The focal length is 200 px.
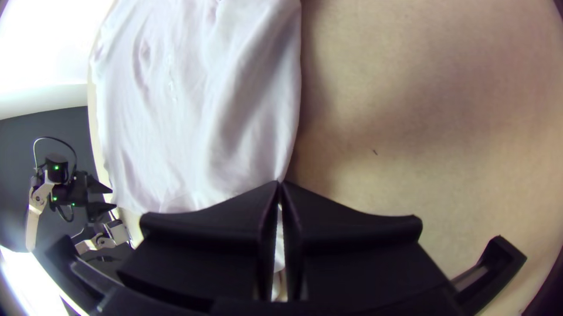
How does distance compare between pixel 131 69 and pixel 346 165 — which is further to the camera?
pixel 131 69

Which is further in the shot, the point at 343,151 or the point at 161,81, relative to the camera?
the point at 161,81

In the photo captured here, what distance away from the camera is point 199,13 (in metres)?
0.154

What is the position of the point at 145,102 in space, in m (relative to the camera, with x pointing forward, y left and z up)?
(0.218, 0.176, 0.041)

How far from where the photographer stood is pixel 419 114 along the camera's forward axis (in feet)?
0.295

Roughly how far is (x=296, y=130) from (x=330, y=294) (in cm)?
9.7

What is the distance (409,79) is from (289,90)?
0.069m

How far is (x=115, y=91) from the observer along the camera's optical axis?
0.285 meters

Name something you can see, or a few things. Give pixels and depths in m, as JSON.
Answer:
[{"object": "t-shirt", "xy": [194, 116], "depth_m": 0.170}]

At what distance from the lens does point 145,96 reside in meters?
0.215

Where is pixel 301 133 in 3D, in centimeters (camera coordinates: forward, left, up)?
(12.1, -1.2, 0.0)

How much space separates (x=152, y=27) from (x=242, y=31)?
0.565 feet

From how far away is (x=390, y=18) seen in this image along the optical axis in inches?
3.47

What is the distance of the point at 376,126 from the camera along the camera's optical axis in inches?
4.04

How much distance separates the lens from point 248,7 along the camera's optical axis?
0.124 m

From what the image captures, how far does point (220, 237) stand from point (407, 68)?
0.368 ft

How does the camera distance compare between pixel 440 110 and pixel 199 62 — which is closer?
pixel 440 110

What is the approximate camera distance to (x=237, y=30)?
13.0 centimetres
